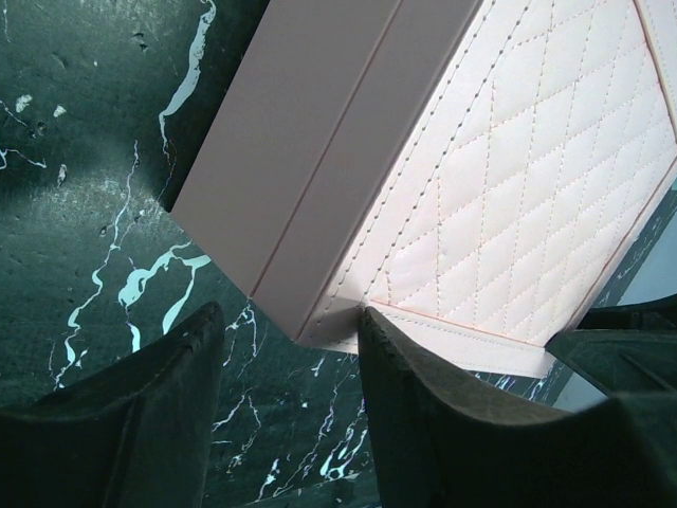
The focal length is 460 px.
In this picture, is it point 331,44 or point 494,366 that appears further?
point 494,366

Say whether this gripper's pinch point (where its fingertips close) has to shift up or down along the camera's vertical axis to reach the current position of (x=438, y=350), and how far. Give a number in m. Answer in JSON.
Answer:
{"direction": "down", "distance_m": 0.020}

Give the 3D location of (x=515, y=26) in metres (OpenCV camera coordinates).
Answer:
(0.050, -0.064, 0.134)

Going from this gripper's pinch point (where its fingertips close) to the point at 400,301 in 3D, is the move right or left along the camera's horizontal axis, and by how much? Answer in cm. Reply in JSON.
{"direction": "right", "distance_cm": 3.7}

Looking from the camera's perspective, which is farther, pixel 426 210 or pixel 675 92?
pixel 675 92

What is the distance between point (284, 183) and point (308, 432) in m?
0.268

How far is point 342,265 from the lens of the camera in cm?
13.3

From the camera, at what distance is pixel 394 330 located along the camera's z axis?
11.7 cm

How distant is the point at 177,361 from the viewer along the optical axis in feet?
0.296

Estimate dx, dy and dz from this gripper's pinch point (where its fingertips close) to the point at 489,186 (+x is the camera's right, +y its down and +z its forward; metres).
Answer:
(0.068, -0.042, 0.014)

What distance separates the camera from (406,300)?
0.531ft

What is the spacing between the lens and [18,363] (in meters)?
0.190

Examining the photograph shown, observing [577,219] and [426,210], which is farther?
[577,219]

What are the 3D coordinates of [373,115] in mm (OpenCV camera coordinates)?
(10, -39, 133)

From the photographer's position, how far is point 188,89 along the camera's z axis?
0.187 m

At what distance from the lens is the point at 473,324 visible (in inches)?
7.98

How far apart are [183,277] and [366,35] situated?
146 millimetres

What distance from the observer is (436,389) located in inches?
3.15

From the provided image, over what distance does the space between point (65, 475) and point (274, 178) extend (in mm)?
118

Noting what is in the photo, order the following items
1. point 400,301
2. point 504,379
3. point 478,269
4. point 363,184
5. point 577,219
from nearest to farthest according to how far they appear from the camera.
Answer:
point 363,184
point 400,301
point 478,269
point 577,219
point 504,379

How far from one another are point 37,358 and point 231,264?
0.111 metres

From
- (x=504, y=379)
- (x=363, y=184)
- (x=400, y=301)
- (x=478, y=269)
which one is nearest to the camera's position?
(x=363, y=184)

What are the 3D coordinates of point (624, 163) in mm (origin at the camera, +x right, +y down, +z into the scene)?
(133, -42, 226)

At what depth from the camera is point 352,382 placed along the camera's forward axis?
0.370m

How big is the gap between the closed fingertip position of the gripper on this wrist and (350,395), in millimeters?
249

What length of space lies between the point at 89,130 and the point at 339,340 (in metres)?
0.125

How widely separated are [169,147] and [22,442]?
170 millimetres
